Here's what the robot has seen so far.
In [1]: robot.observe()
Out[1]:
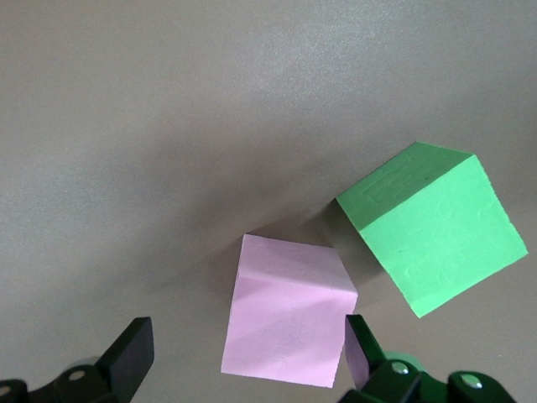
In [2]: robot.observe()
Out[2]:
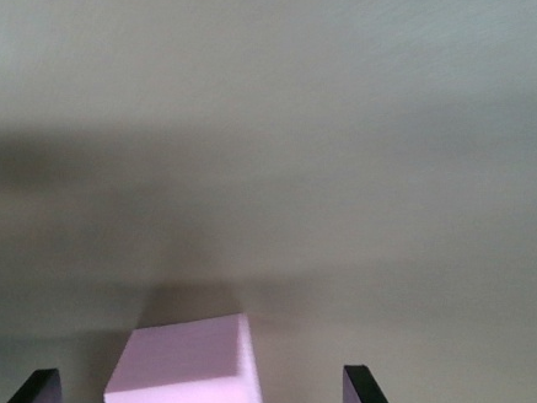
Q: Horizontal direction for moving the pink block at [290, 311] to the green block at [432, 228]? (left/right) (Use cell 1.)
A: right
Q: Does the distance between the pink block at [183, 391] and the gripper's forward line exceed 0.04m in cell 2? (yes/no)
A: no
